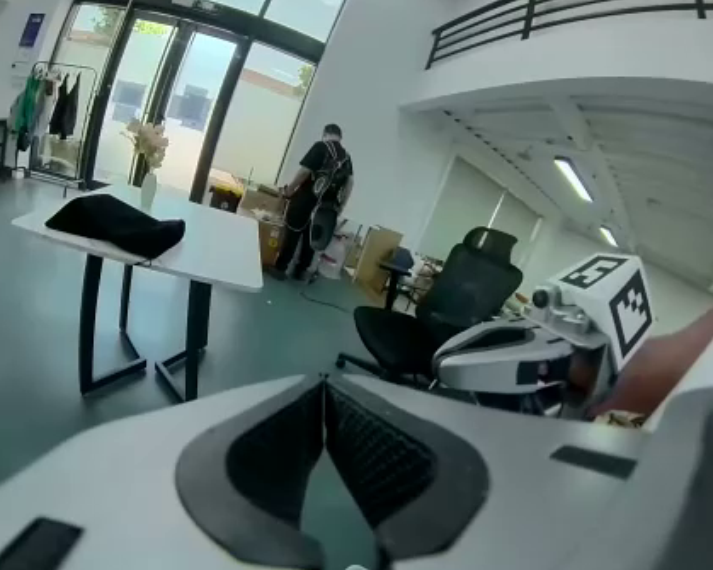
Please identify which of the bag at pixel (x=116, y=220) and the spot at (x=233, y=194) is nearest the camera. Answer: The bag at pixel (x=116, y=220).
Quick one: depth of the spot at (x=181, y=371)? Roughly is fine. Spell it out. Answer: One hundred nine centimetres.
